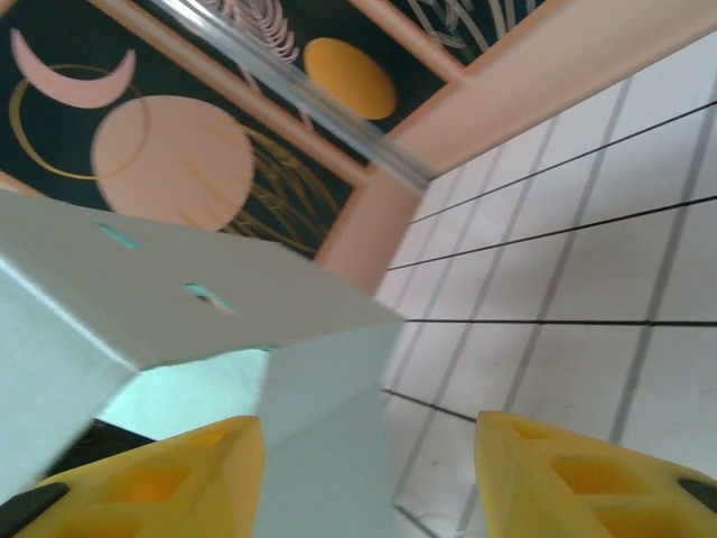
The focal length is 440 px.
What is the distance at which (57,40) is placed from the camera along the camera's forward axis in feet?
2.27

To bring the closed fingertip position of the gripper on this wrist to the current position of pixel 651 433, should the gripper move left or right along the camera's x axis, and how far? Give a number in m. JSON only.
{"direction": "right", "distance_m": 0.173}

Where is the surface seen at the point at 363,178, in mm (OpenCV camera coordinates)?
(11, -187, 873)

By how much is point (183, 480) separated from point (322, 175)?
2.639 ft

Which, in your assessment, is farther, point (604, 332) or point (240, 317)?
point (604, 332)

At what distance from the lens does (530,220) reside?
0.49m

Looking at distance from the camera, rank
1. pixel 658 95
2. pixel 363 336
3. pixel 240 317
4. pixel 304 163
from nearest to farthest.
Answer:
pixel 240 317
pixel 363 336
pixel 658 95
pixel 304 163

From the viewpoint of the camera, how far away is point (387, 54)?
2.189 ft

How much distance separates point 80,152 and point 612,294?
0.76 m

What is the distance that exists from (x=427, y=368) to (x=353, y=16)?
502 millimetres

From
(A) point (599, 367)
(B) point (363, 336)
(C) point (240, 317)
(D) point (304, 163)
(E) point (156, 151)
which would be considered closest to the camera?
(C) point (240, 317)

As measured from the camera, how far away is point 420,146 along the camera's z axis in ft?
2.74

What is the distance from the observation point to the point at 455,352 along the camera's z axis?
0.48m

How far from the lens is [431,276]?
628 mm

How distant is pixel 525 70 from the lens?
574 millimetres

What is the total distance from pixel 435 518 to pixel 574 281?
0.23m

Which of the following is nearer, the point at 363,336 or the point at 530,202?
the point at 363,336

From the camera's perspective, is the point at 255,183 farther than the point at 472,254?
Yes

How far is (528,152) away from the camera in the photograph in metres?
0.57

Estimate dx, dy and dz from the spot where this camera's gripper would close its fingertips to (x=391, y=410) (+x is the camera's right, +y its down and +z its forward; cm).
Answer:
(3.8, 12.8, 43.2)

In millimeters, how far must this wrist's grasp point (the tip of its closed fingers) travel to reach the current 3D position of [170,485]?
39

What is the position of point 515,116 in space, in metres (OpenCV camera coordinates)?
(0.234, -0.234, 0.653)

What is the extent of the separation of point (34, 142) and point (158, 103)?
0.639 ft

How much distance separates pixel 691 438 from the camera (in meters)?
0.24

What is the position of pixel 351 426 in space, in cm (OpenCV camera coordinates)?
(-0.3, 7.2, 20.9)

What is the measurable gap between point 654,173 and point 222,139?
25.84 inches

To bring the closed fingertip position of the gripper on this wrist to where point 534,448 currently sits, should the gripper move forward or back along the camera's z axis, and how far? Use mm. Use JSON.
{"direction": "back", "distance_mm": 21}
